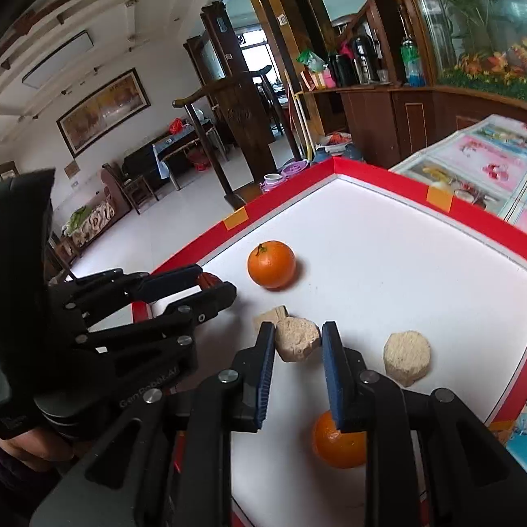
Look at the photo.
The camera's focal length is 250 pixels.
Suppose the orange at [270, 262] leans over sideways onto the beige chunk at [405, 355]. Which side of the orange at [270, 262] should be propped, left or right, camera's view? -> Right.
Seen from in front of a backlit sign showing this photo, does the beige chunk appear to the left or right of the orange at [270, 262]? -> Right.
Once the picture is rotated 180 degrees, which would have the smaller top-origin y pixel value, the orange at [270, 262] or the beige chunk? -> The beige chunk.
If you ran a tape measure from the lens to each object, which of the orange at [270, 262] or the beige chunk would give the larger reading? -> The orange.
